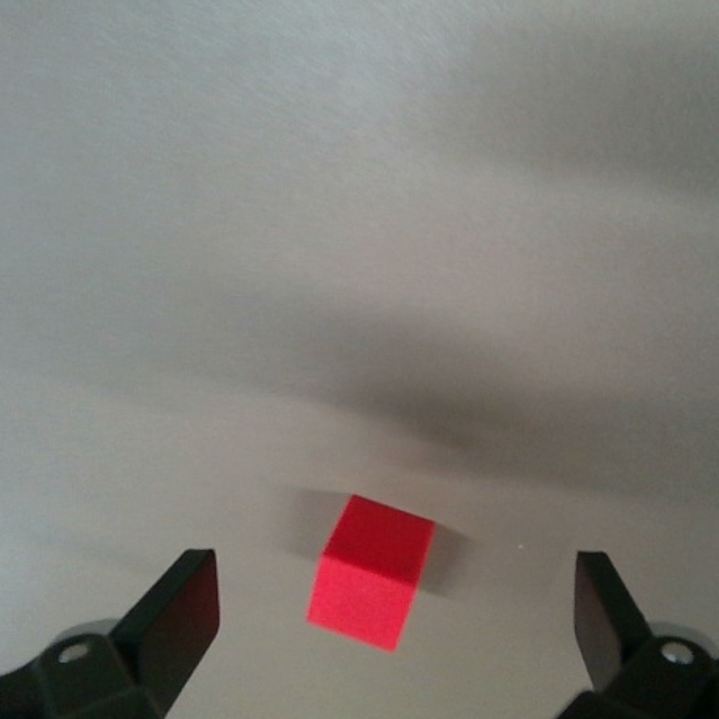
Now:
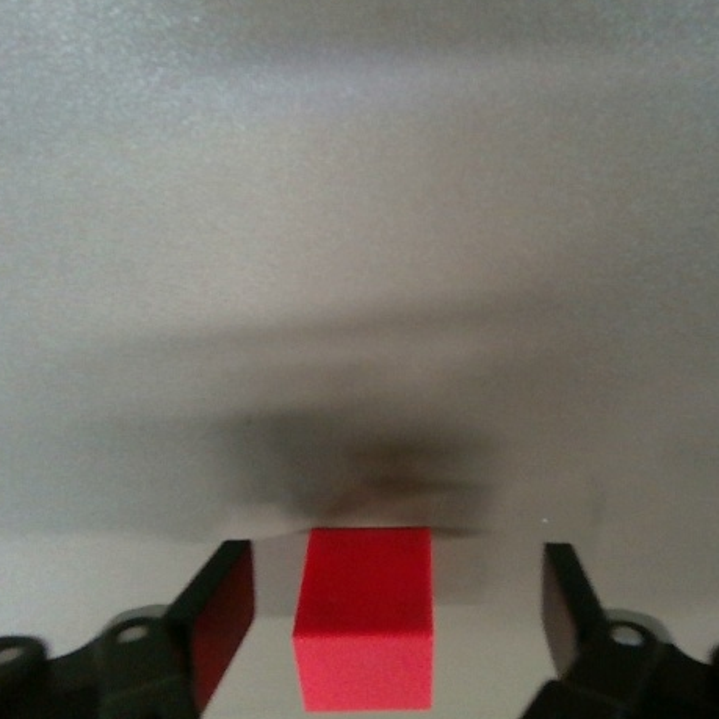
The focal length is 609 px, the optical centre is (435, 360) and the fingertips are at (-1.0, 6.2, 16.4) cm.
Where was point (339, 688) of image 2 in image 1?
[337, 609]
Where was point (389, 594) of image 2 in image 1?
[392, 552]
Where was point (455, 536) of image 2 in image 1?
[449, 535]
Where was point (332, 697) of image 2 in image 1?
[329, 615]
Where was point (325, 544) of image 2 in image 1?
[359, 506]
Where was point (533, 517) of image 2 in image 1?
[513, 541]
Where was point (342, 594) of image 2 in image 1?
[362, 540]
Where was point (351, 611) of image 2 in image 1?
[364, 551]
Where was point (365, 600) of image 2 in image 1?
[375, 549]
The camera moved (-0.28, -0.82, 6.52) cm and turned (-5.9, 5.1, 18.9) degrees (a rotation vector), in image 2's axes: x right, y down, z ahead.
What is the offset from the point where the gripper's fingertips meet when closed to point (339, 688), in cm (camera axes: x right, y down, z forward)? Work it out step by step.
In image 1: (337, 609)
Lens distortion: small
Corrected for the turn = (337, 609) rotated by (5.9, -5.1, -18.9) degrees = (361, 568)
Disparity in y = 568 - 688 = -120 px
Pixels from centre = 568 - 360 = 208 px
Depth = (focal length * move down - pixels from centre * move ahead) / disparity = (609 * (-0.82) - 208 * 6.52) / (-120) = (-499.38 - 1356.16) / (-120) = -1855.54 / (-120) = 15.5 cm
Right of the camera = (x - centre x) * depth / focal length = (339 - 435) * 15.5 / 609 = -2.4 cm
Down from the camera = (y - centre y) * depth / focal length = (688 - 360) * 15.5 / 609 = 8.3 cm
From the fingertips = (right, down, depth) - fingertips = (-2.4, 8.3, 15.5) - (-1.0, 6.2, 16.4) = (-1.4, 2.1, -0.9) cm
Between the fingers? no
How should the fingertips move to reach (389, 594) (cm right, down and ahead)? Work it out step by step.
In image 1: (392, 552)
Lens distortion: small
Corrected for the turn = (392, 552) rotated by (5.9, -5.1, -18.9) degrees = (393, 499)
Disparity in y = 499 - 594 = -95 px
Pixels from centre = 499 - 360 = 139 px
Depth = (focal length * move down - pixels from centre * move ahead) / disparity = (609 * (-0.82) - 139 * 6.52) / (-95) = (-499.38 - 906.28) / (-95) = -1405.66 / (-95) = 14.8 cm
Right of the camera = (x - centre x) * depth / focal length = (389 - 435) * 14.8 / 609 = -1.1 cm
Down from the camera = (y - centre y) * depth / focal length = (594 - 360) * 14.8 / 609 = 5.7 cm
From the fingertips = (right, down, depth) - fingertips = (-1.1, 5.7, 14.8) - (-1.0, 6.2, 16.4) = (-0.1, -0.5, -1.6) cm
Between the fingers? yes
